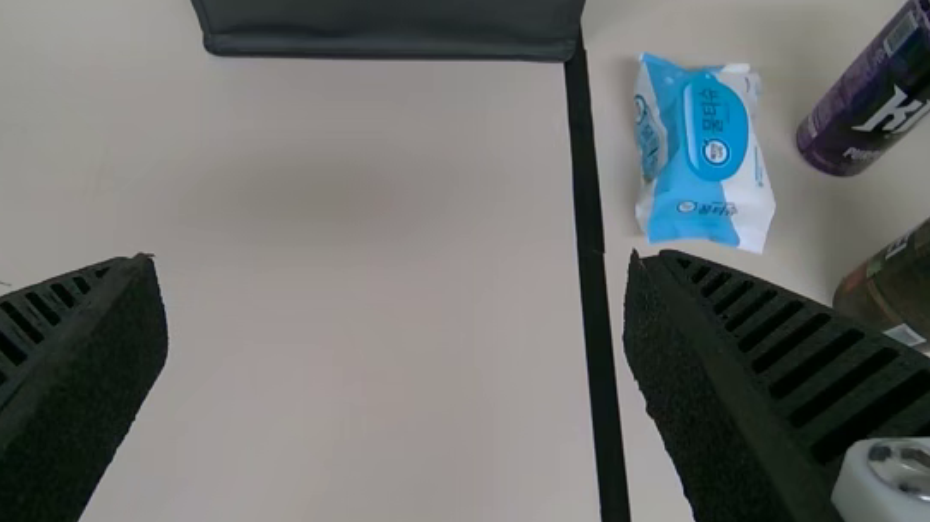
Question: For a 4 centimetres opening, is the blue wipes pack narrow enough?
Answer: no

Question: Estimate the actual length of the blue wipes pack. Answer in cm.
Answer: 12.0

